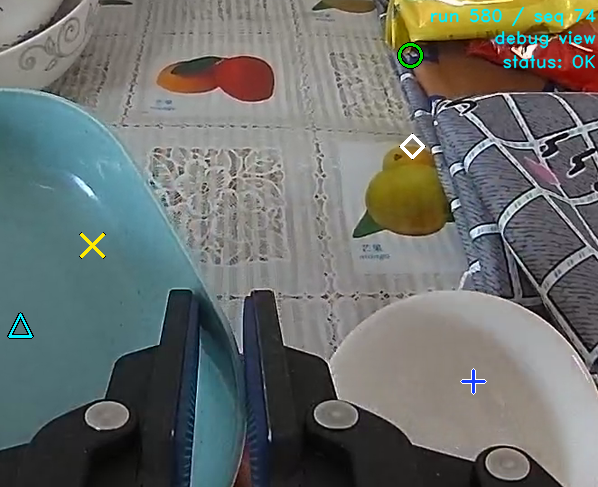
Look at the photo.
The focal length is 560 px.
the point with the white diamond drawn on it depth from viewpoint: 34.9 centimeters.
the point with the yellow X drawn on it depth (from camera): 14.1 centimeters.
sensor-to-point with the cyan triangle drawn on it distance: 13.1 centimeters.
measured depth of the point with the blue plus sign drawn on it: 23.5 centimeters.
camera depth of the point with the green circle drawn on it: 40.3 centimeters.
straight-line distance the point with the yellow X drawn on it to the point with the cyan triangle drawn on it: 2.9 centimeters.
